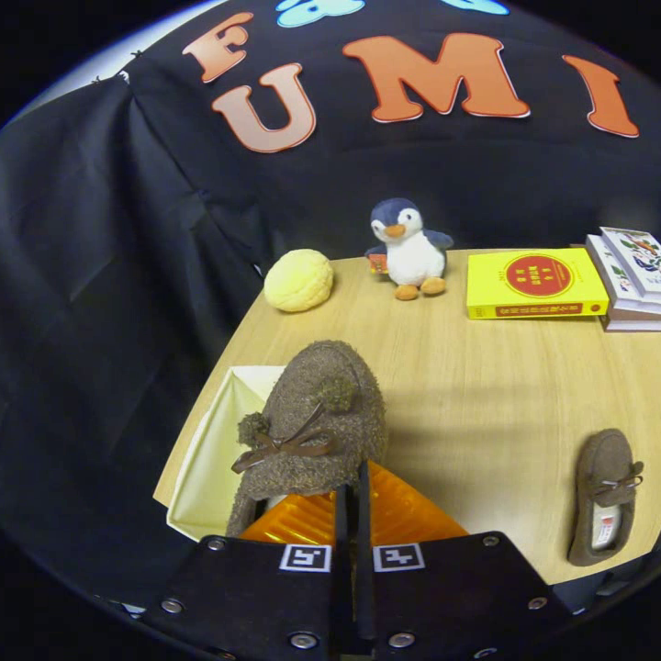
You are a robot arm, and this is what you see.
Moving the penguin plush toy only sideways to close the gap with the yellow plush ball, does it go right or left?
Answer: Left.
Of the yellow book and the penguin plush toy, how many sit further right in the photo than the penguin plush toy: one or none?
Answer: One.
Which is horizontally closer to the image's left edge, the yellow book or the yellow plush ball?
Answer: The yellow plush ball.
